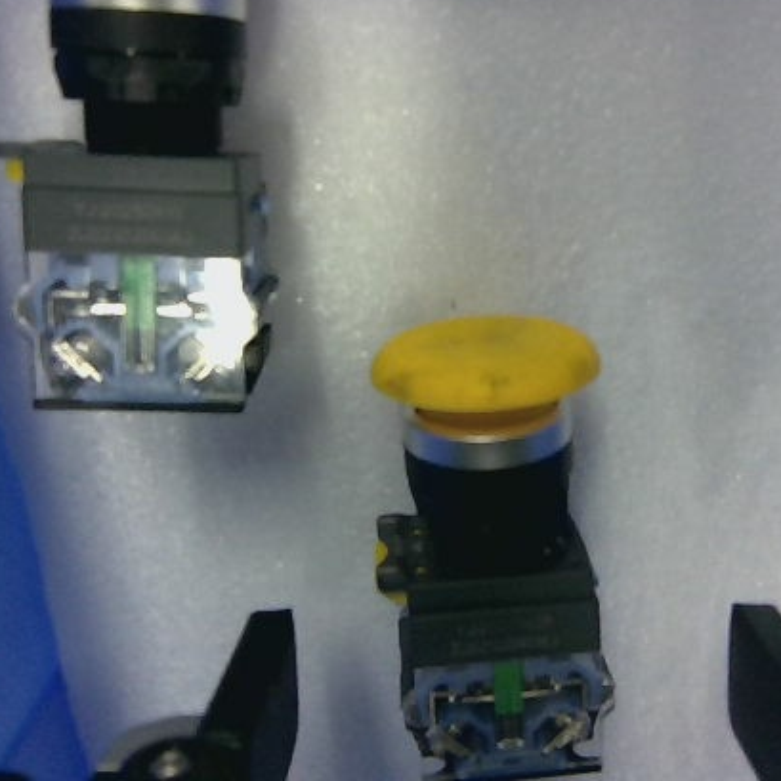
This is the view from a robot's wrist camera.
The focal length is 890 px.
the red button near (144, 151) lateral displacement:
Left 2.3 in.
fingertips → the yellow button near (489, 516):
1.0 in.
